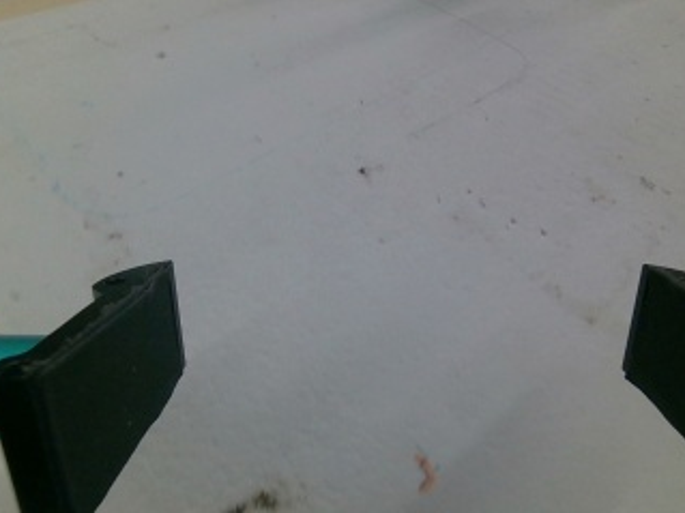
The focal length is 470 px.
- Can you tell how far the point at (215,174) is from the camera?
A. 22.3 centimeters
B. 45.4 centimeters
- A
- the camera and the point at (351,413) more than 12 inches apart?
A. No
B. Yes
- A
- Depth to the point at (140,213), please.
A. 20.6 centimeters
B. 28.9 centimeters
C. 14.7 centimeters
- A
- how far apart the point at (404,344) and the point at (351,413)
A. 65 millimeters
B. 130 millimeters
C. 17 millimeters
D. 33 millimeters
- D
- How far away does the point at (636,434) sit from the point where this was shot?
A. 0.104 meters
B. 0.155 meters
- B
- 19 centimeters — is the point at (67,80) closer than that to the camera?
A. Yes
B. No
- B
